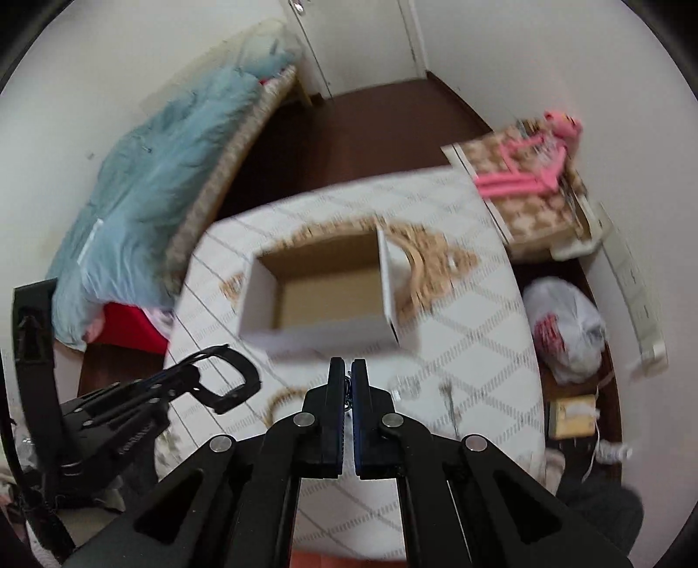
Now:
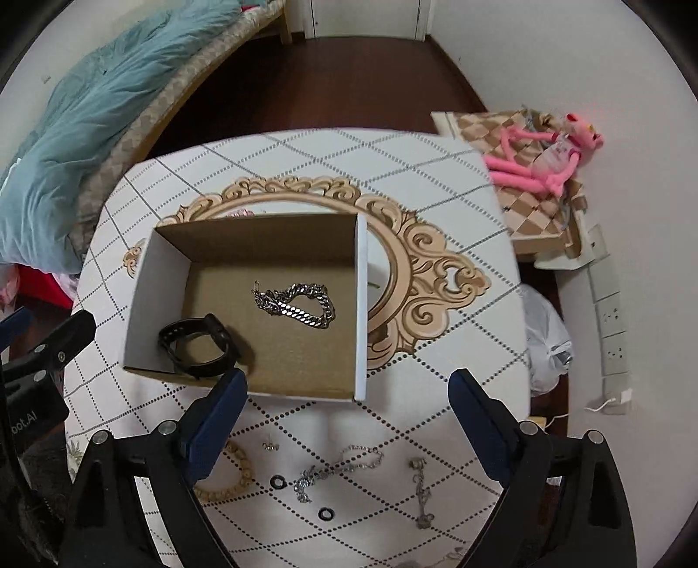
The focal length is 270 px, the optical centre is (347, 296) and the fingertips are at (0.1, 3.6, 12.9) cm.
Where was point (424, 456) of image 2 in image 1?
[451, 381]
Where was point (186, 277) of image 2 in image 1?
[275, 289]
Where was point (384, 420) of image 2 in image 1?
[417, 356]
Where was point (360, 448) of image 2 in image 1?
[403, 378]
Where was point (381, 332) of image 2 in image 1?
[408, 303]
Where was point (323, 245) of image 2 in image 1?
[361, 254]
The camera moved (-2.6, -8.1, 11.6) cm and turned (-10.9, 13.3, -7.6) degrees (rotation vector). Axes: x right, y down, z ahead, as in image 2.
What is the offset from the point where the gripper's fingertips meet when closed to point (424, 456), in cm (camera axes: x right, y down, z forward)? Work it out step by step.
Same point in image 1: (451, 381)
Lens distortion: too large to triangulate
Estimated depth ≈ 18.5 cm
Right of the camera ≈ 6.3 cm
Down from the camera ≈ 13.0 cm
Offset = (right, down, depth) - fingertips = (6.3, 13.0, 18.5) - (0.1, 3.6, 12.9) = (6.2, 9.4, 5.6) cm
Between the fingers? no
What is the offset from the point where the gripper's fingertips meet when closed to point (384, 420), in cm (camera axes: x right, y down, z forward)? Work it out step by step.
Same point in image 1: (417, 356)
Lens distortion: small
Corrected for the turn = (417, 356) rotated by (10.9, -13.3, 7.6) degrees = (347, 307)
Disparity in y = 307 - 420 = -113 px
Pixels from centre = 307 - 296 = 11 px
Depth = (focal length · move down - pixels from centre · move ahead) / disparity = (270 · (-8.1) - 11 · 11.6) / (-113) = (-2187 - 127.6) / (-113) = -2314.6 / (-113) = 20.5 cm
Right of the camera ≈ 3.1 cm
Down from the camera ≈ 10.3 cm
Offset = (right, down, depth) - fingertips = (3.1, 10.3, 20.5) - (0.1, 3.6, 12.9) = (3.0, 6.7, 7.6) cm
Between the fingers? no
